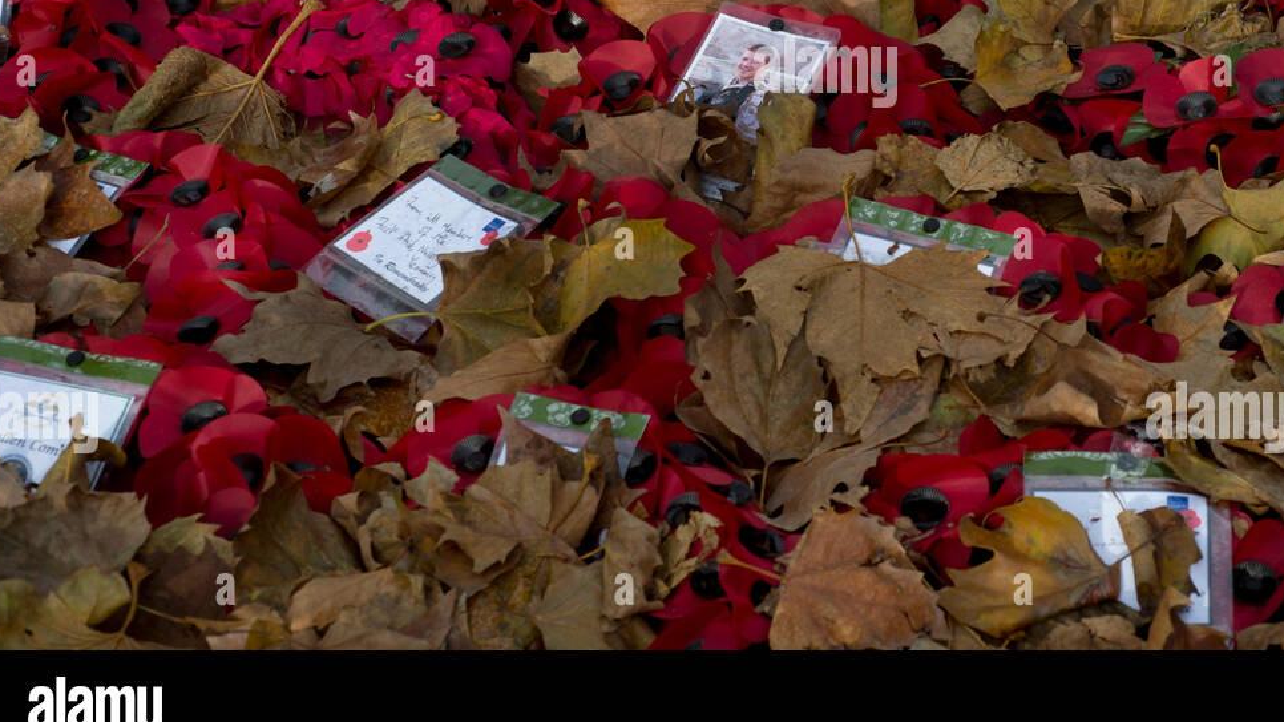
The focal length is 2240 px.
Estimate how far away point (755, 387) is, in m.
1.30
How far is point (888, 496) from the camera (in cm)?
126.1
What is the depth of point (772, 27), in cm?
151.9
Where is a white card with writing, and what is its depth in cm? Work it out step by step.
Location: (422, 237)
Edges: (328, 246), (509, 216)
Size in the image = √((509 − 328)² + (246 − 216)²) = 183 px
Actual size ≈ 11.6 cm
Distance = focal length × actual size / size in the image = 2240 × 11.6 / 183 = 142.0 cm
